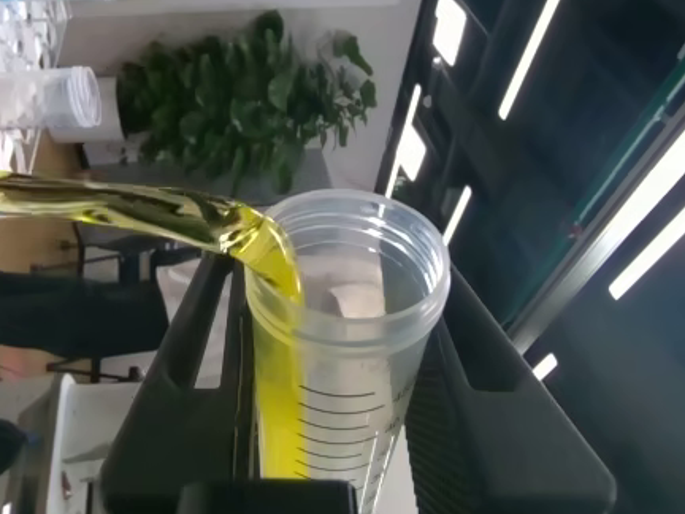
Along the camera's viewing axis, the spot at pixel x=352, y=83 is 336 centimetres out.
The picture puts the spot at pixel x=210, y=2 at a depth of 279 centimetres.
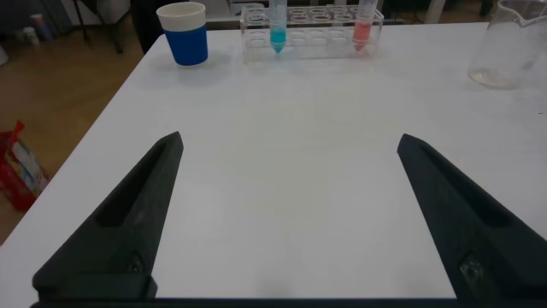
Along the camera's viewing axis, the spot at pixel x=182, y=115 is 38 centimetres out.
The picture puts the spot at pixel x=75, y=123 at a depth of 160 centimetres.
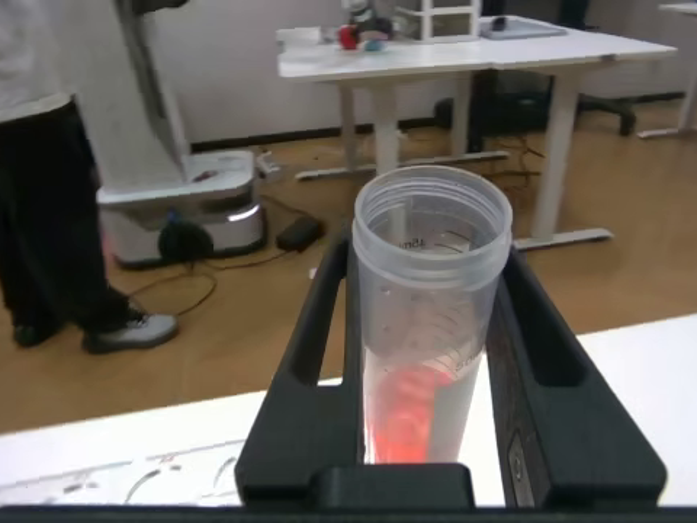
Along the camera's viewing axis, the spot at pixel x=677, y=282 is 152 centimetres out.
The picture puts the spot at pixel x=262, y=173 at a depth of 259 centimetres.
